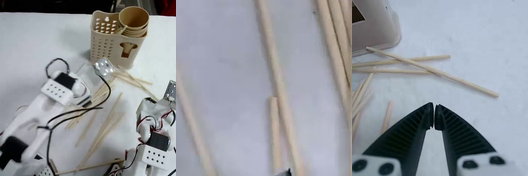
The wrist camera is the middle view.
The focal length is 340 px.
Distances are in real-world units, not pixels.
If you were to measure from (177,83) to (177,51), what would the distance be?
1.9cm

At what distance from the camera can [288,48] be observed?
7.69 inches

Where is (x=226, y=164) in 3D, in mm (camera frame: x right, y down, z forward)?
(-22, 45, 207)

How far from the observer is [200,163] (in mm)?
212

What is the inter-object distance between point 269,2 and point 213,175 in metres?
0.106

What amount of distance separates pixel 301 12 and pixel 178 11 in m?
0.073

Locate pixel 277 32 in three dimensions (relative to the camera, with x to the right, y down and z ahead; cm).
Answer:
(0.8, -3.1, 19.7)

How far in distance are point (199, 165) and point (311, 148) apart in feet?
0.229

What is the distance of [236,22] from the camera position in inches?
8.04

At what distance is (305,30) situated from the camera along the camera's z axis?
0.631 feet

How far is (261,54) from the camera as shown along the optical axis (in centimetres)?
20.0

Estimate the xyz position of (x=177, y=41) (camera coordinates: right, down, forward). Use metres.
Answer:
(-0.050, -0.027, 0.215)

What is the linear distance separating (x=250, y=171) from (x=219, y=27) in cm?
8.5

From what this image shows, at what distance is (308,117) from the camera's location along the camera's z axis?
192 mm

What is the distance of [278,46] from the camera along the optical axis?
0.197 metres

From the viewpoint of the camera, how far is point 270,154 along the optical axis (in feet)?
0.654

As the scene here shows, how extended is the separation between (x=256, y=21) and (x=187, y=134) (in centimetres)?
7.9

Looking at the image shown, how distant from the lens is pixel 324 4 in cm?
18.9
